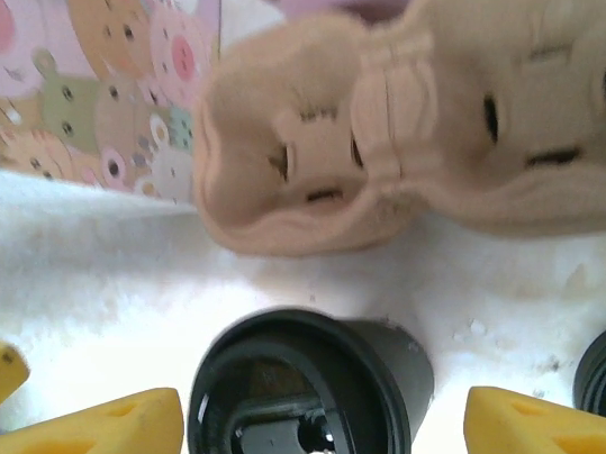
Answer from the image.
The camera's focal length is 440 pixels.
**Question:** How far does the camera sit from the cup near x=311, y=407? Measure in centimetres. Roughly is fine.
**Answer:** 14 cm from the camera.

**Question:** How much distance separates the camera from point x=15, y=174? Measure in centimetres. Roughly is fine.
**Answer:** That's 21 cm.

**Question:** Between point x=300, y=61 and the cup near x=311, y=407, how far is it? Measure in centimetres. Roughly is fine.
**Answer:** About 15 cm, straight-line.

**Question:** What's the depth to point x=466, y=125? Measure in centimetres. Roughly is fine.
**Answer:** It's 18 cm away.

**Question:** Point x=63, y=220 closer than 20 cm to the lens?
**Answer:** no

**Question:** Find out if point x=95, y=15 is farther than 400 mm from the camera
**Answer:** no

